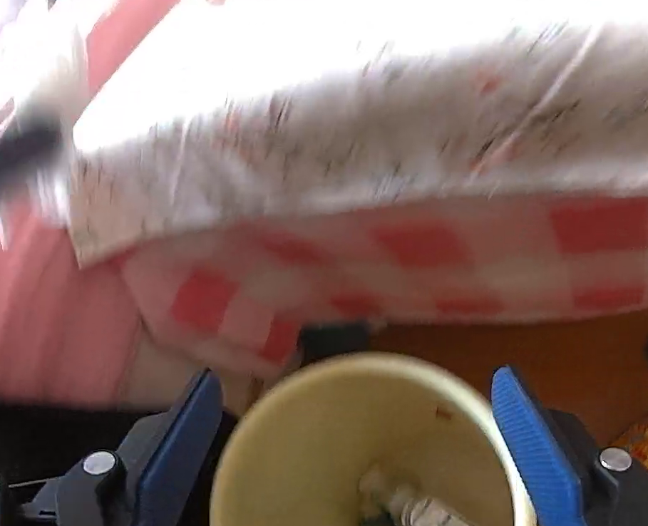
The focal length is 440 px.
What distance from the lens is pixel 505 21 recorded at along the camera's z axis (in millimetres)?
134

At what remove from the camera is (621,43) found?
0.11 metres

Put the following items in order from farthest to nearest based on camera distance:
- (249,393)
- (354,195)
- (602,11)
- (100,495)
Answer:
(249,393)
(354,195)
(602,11)
(100,495)

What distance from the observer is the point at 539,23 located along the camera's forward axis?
0.12 metres

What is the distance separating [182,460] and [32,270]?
0.872ft

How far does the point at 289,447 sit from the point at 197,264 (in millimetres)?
171

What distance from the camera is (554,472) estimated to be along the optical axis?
69mm

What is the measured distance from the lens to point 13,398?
25.4 centimetres

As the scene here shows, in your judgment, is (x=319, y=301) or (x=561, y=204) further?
(x=319, y=301)

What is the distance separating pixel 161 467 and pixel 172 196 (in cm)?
21.2

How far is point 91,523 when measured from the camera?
0.193 feet

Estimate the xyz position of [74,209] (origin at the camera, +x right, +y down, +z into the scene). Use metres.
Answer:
(-0.188, -0.039, 0.291)

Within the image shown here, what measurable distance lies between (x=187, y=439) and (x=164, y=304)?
0.29 meters

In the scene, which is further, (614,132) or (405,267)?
(405,267)

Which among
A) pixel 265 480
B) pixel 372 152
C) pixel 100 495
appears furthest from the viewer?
pixel 265 480

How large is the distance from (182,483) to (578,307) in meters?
0.30

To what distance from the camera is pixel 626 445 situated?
32.8cm

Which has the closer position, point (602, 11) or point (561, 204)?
point (602, 11)

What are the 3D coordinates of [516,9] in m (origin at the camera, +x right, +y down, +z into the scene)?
(0.071, -0.097, 0.135)

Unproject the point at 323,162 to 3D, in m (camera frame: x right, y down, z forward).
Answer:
(-0.001, -0.047, 0.202)

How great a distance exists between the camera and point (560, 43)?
12.1 centimetres

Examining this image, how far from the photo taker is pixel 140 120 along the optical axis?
0.23m

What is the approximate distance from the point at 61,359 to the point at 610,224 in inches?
14.94
